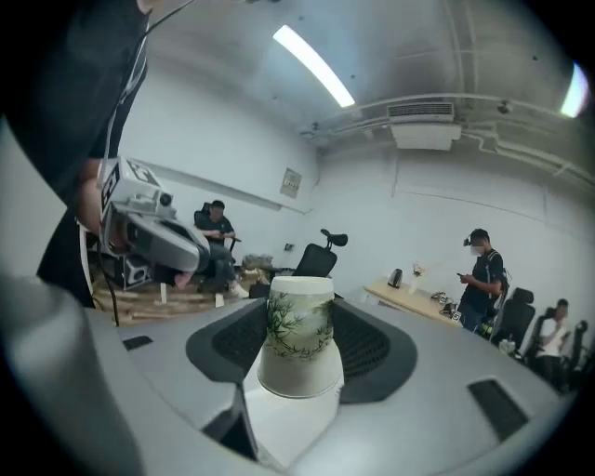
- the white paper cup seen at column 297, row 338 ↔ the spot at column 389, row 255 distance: 8.1ft
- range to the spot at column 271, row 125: 7.6ft
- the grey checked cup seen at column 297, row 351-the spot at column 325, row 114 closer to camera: no grey checked cup visible
